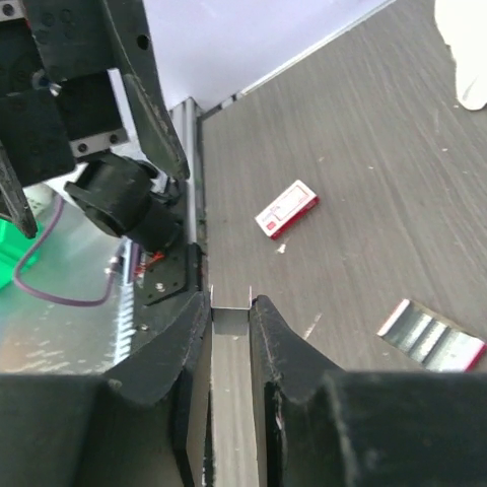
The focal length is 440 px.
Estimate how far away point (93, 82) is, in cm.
25.2
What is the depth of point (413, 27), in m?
0.542
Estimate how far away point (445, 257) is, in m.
0.367
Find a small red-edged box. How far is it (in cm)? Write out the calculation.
Location: (295, 202)
Edges: (263, 231), (310, 188)
Span in pixels = √((310 - 263)² + (231 - 188)²) = 64 px
Real span ≈ 6.9 cm
Distance from the camera = focal length · real span / span in pixels = 440 · 6.9 / 64 = 47.4 cm
